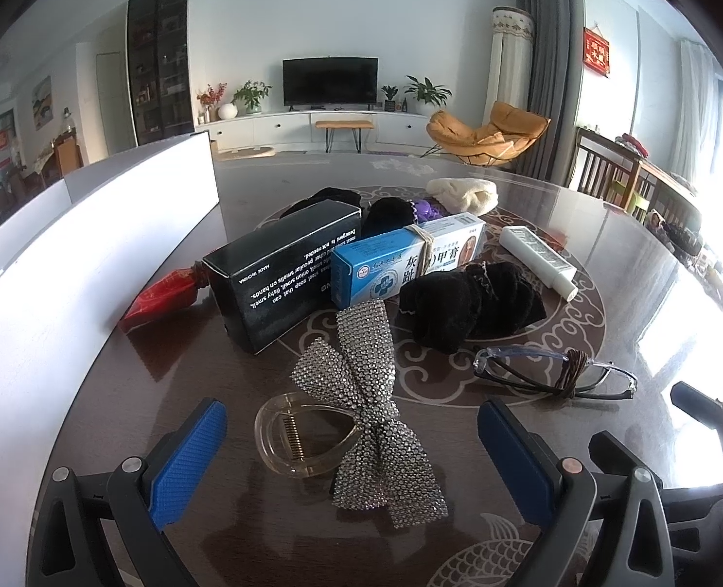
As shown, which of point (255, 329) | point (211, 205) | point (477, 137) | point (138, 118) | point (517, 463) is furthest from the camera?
point (138, 118)

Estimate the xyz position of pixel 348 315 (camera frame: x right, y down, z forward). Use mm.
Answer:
(-5, 8, 110)

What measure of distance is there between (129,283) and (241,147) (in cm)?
275.5

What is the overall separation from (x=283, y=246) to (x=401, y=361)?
8.6 cm

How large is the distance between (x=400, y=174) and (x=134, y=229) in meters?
0.36

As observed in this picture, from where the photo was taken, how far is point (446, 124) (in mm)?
1828

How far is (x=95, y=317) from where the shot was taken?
145 mm

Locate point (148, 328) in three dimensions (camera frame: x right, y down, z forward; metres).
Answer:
(-0.150, 0.023, 0.172)

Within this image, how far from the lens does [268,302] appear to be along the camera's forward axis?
0.487 ft

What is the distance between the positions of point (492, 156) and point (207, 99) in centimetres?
255.9

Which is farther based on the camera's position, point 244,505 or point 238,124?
point 238,124

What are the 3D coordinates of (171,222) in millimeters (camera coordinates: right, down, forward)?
(-179, -71, 239)

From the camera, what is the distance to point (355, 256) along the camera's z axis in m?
0.16

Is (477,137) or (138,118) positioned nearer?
(477,137)

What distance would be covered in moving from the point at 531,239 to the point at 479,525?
0.25 metres

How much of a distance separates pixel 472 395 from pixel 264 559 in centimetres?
12.7

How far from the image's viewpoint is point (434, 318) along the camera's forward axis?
15.1cm

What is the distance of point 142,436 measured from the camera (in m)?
0.11

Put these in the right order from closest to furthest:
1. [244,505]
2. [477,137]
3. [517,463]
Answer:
[517,463]
[244,505]
[477,137]

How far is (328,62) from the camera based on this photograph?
2.07 m

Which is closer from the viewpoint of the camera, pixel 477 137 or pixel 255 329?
pixel 255 329

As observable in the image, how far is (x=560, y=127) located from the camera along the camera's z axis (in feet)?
5.75

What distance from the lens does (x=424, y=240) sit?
0.18m
